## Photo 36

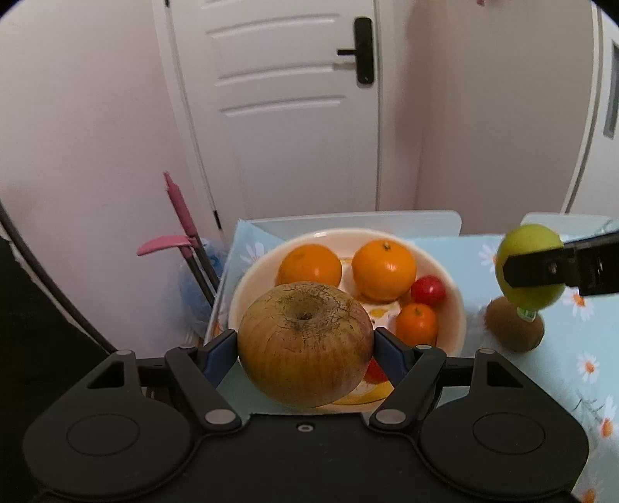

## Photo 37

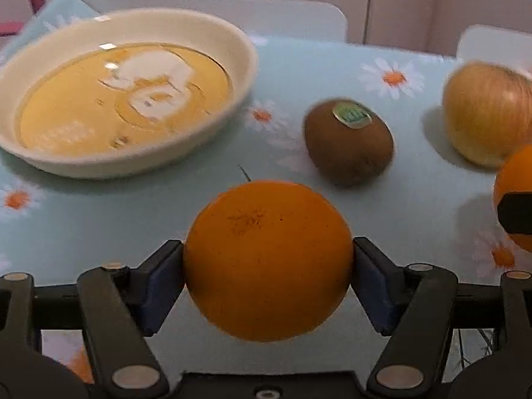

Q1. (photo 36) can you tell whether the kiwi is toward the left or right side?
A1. right

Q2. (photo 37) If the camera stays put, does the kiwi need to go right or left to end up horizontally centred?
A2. left

